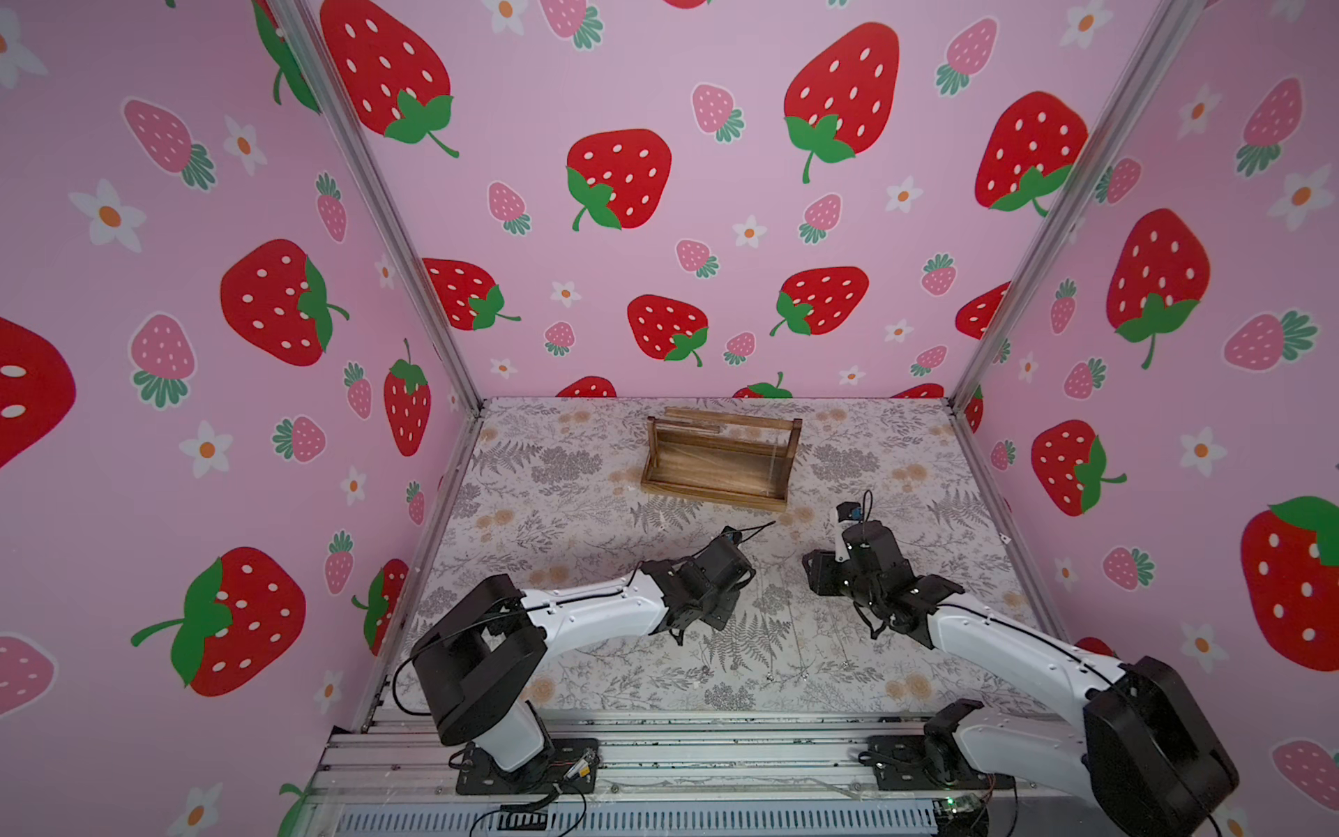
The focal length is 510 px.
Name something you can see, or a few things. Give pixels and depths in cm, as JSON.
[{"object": "aluminium base rail", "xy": [621, 776], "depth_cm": 75.1}, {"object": "wooden jewelry display stand", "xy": [694, 453], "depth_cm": 113.6}]
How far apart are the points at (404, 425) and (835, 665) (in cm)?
90.4
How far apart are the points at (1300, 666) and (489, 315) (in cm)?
133.0
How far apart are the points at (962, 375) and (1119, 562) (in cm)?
55.0
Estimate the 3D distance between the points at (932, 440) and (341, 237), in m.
1.21
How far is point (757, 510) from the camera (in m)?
1.04
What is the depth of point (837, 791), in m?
0.74
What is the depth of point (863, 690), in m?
0.83
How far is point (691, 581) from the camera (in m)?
0.68
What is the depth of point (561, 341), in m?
1.15
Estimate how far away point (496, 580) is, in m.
0.48
